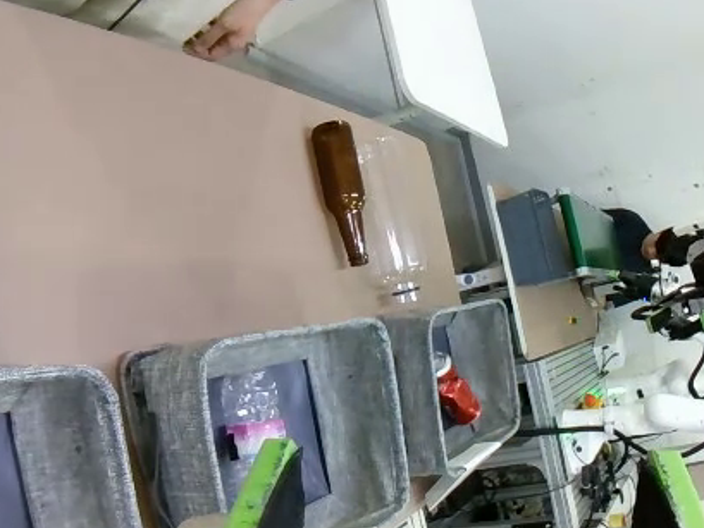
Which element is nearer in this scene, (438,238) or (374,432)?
(374,432)

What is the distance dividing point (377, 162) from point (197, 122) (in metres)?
0.389

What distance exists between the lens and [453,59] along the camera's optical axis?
4.748 feet

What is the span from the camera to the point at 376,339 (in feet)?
2.232

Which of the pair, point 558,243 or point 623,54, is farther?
point 623,54

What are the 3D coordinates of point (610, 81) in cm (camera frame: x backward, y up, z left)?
(-341.1, 111.9, -151.5)

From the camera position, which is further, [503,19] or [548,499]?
[503,19]

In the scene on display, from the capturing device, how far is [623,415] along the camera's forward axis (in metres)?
2.242

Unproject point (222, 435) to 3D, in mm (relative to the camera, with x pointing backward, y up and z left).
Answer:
(-586, -165, 129)

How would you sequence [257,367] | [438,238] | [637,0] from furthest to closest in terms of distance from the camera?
[637,0]
[438,238]
[257,367]

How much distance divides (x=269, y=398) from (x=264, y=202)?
233 mm

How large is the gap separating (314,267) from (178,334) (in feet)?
0.817

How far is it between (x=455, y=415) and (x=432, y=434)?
0.172 meters

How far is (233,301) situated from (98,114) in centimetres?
24.0

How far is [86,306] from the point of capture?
0.503m

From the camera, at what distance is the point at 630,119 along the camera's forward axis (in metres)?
3.406

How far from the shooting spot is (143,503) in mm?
485

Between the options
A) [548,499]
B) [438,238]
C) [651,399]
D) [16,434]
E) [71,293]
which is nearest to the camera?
[16,434]

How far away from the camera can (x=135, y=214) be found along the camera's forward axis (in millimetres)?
572

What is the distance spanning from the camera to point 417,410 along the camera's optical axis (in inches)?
30.43

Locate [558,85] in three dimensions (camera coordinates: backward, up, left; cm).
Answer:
(-344.8, 107.5, -119.4)

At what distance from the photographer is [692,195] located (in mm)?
3201

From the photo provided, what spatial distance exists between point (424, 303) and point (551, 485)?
1.141 meters
